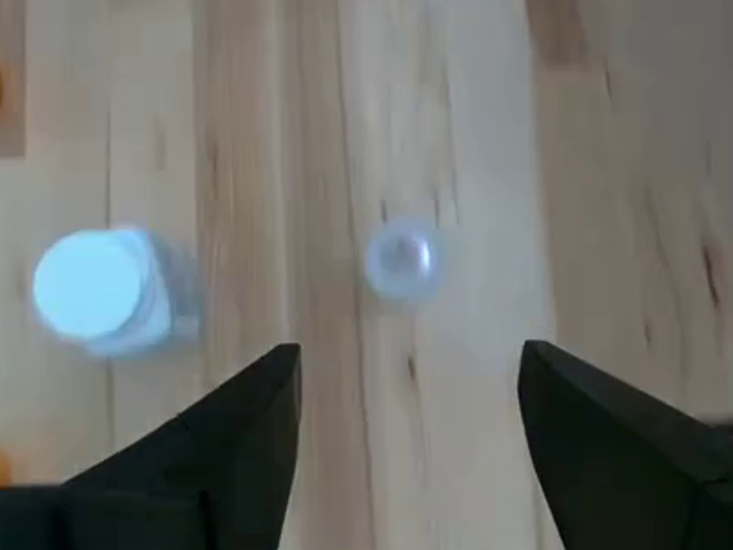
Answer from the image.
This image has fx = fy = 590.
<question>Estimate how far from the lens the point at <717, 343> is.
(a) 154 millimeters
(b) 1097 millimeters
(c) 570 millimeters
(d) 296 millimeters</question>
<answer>(d) 296 millimeters</answer>
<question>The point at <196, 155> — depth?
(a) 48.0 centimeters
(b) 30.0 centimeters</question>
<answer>(b) 30.0 centimeters</answer>
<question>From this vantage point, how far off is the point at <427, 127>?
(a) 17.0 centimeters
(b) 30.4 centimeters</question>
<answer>(b) 30.4 centimeters</answer>
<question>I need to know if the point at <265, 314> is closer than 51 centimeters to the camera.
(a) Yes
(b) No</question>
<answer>(a) Yes</answer>
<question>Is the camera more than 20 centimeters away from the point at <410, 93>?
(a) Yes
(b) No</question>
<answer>(a) Yes</answer>
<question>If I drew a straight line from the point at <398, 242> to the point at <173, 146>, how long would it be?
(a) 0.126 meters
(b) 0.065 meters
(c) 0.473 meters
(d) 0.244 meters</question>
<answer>(a) 0.126 meters</answer>
